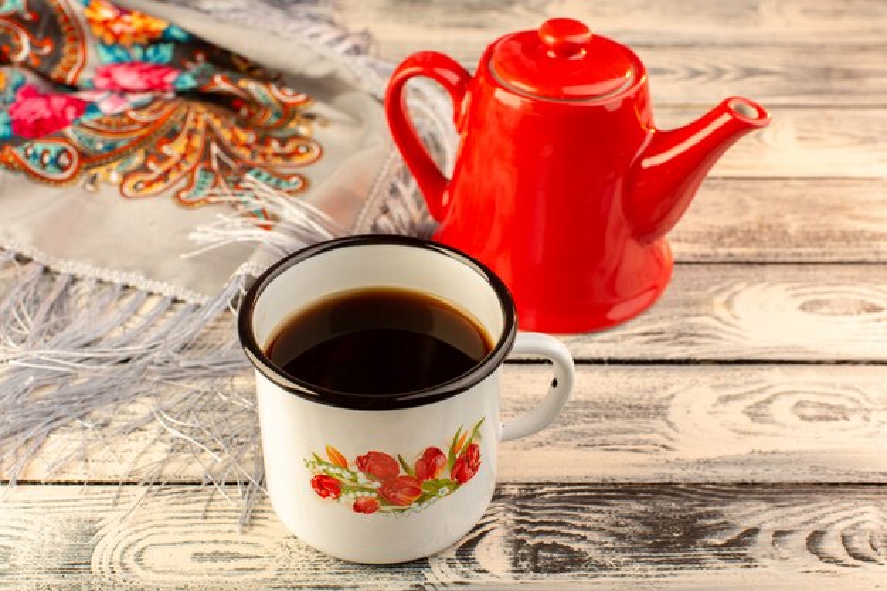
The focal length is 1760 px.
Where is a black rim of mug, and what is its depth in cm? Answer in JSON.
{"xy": [377, 398], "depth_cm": 60.6}
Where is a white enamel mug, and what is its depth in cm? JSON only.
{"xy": [388, 437], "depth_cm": 61.9}
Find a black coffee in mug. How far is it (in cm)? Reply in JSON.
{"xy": [379, 342], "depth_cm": 69.1}
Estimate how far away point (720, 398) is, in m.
0.76
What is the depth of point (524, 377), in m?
0.77
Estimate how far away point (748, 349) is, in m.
0.79
